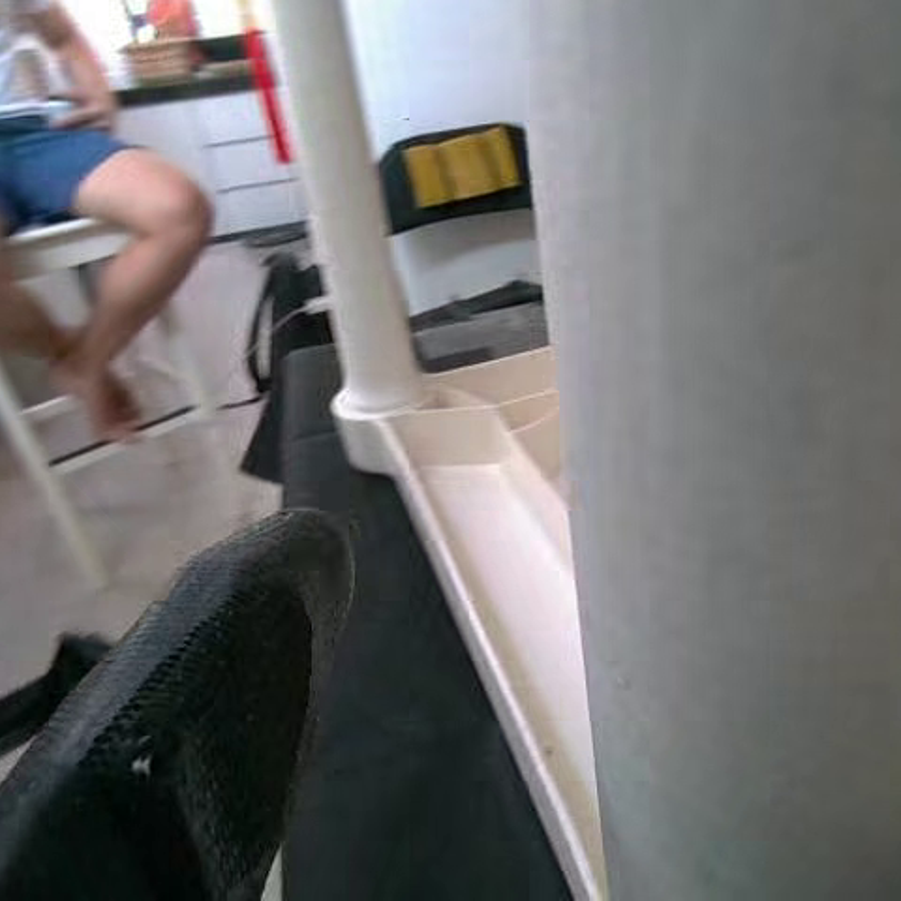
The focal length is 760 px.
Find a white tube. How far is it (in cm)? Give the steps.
Position in the image: (338, 177)
Opposite edges: (313, 210), (381, 199)
Span in pixels = √((381 − 313)² + (210 − 199)²) = 69 px
True span ≈ 3.2 cm
Depth = focal length × true span ÷ span in pixels = 760 × 3.2 ÷ 69 = 35.2 cm
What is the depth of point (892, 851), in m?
0.061
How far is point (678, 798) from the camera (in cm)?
6.1
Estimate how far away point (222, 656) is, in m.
0.065
